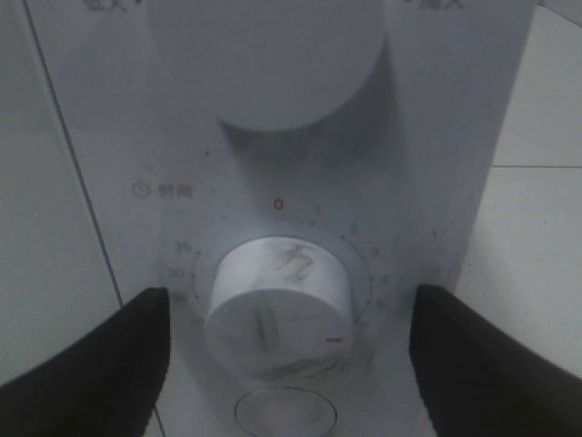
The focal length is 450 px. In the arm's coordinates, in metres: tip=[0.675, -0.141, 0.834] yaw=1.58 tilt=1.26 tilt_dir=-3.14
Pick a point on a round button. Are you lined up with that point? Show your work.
Round button: pixel (286, 415)
Spot straight below the gripper: (291, 318)
Offset right in the image ~ 0.000 m
Offset up in the image ~ 0.003 m
Image right, in the arm's axes = (cos(yaw), sin(yaw)) = (cos(1.58), sin(1.58)) = (-0.009, 1.000)
Image up, in the arm's axes = (-sin(yaw), cos(yaw)) = (-1.000, -0.009)
Move = offset right * image right + offset up * image up = 0.000 * (-0.009, 1.000) + 0.003 * (-1.000, -0.009) = (-0.003, 0.000) m
New position = tip + move = (0.675, -0.141) + (-0.003, 0.000) = (0.672, -0.141) m
Length of the move = sqrt((-0.003)**2 + 0.000**2) = 0.003 m
Lined up (within 0.02 m)? 0.003 < 0.02, so yes
